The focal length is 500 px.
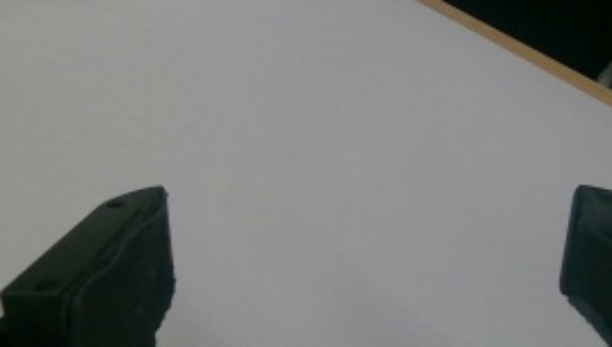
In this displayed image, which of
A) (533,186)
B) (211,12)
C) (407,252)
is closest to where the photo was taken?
(407,252)

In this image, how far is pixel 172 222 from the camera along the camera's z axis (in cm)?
19.2

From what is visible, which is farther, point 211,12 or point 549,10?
point 549,10

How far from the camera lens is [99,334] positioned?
6.9 centimetres

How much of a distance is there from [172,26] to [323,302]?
0.21 meters

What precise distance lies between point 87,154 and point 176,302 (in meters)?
0.08

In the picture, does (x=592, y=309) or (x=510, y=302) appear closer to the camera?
(x=592, y=309)

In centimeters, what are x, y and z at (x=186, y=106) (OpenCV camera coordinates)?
(-6.0, -3.4, 25.2)

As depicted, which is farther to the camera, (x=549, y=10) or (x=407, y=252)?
(x=549, y=10)

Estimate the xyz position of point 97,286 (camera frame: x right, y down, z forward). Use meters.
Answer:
(-0.028, 0.015, 0.068)

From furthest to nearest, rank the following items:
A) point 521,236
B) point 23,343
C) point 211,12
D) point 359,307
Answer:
point 211,12 > point 521,236 > point 359,307 > point 23,343

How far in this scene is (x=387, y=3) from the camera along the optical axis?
437mm

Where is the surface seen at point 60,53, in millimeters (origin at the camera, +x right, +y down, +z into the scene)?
(-128, -62, 263)

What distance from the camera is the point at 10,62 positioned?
24.7 centimetres

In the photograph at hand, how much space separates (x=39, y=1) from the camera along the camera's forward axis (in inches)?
11.80

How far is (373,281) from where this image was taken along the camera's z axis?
191 millimetres

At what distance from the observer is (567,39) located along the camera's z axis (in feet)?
5.04

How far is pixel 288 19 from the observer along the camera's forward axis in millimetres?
362

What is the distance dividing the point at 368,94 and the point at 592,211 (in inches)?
8.84

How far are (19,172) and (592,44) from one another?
1701 mm

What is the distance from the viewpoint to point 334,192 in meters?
0.23

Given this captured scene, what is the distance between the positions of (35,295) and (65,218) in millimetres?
133

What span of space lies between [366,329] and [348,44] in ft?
0.76
